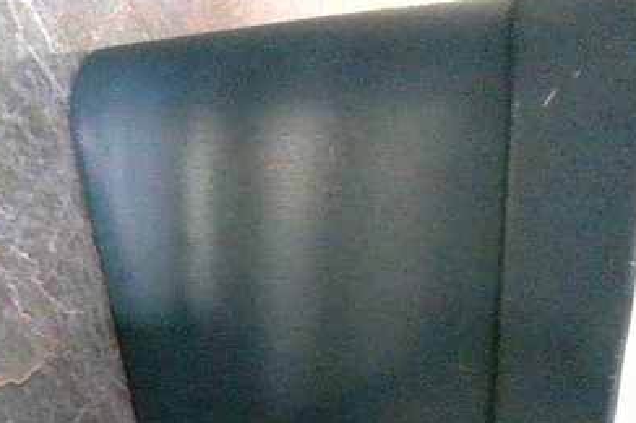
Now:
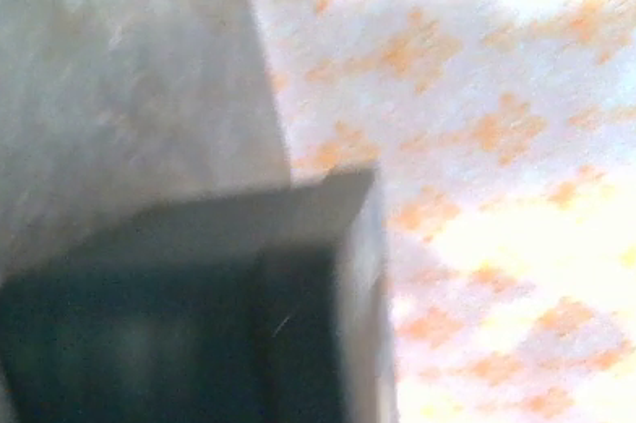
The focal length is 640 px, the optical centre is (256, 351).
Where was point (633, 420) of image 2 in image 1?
out of view
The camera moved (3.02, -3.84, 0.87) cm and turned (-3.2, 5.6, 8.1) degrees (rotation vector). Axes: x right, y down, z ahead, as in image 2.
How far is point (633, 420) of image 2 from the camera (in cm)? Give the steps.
In image 1: out of view, so can't triangulate
Depth by eye ≈ 73.1 cm
